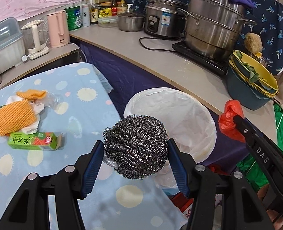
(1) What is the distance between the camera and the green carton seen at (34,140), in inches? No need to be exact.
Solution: 10 in, roughly.
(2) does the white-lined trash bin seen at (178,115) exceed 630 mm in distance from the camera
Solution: No
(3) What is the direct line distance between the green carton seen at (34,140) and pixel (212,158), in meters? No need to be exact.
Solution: Just about 0.74 m.
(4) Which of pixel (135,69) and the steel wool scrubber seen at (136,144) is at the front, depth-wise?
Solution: Should be the steel wool scrubber seen at (136,144).
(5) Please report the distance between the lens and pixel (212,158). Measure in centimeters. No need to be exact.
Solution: 62 cm from the camera.
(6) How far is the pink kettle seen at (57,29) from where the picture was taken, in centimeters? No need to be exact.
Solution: 59 cm or so.
